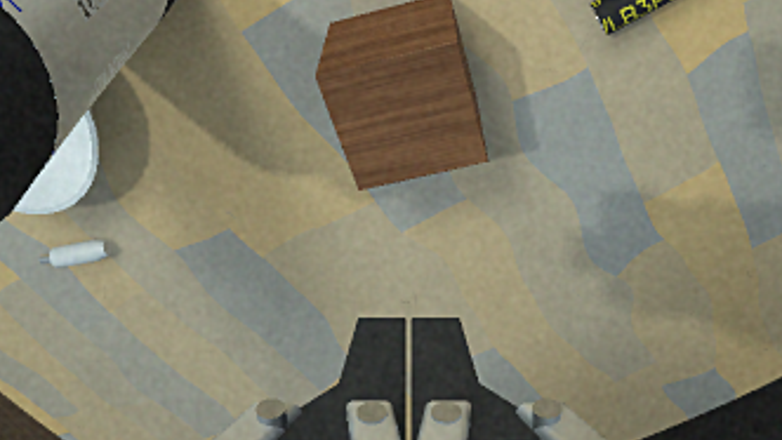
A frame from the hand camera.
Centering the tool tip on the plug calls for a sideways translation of 170 mm to the left.
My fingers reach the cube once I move 2 mm to the left, 24 mm up and 110 mm forward.
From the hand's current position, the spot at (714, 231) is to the right.
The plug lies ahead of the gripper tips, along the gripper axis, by 170 mm.
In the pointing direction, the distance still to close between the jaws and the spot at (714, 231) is 179 mm.
